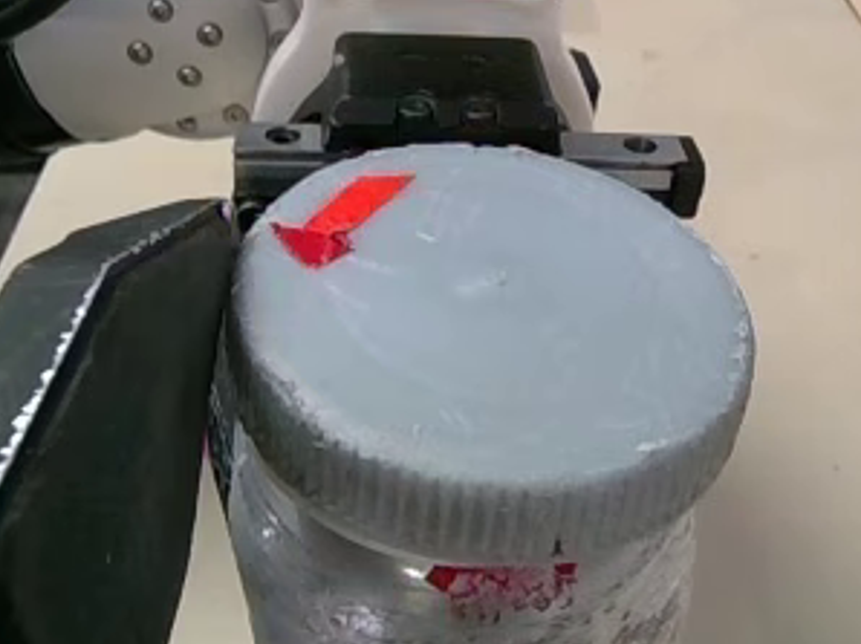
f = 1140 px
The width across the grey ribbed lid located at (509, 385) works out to 4.3 cm.
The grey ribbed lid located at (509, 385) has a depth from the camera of 9.2 cm.
